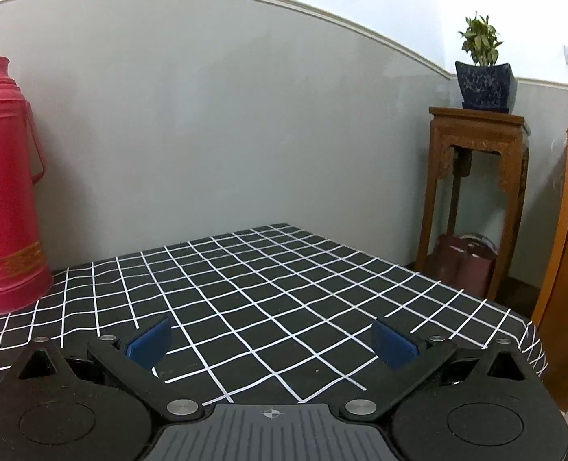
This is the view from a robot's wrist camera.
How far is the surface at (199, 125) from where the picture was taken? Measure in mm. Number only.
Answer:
547
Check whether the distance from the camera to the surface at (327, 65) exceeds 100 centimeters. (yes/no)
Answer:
no
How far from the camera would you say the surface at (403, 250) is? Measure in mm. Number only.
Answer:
1063
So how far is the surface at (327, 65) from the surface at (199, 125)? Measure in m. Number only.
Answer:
0.381
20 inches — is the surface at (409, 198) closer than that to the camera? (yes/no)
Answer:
no
